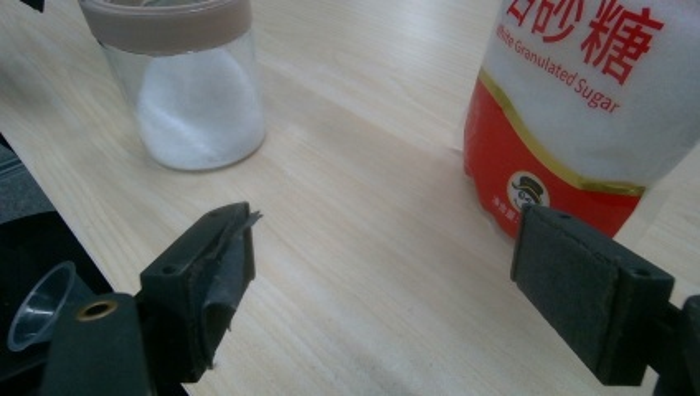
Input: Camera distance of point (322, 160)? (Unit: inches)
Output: ~9.1 inches.
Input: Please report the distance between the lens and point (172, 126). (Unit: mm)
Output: ~198 millimetres.
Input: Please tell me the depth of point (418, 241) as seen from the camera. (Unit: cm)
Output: ~19.2 centimetres.
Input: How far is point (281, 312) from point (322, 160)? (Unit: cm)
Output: ~10.5 centimetres.
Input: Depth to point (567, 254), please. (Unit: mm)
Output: ~79 millimetres.
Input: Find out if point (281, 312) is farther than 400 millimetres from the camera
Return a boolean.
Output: False
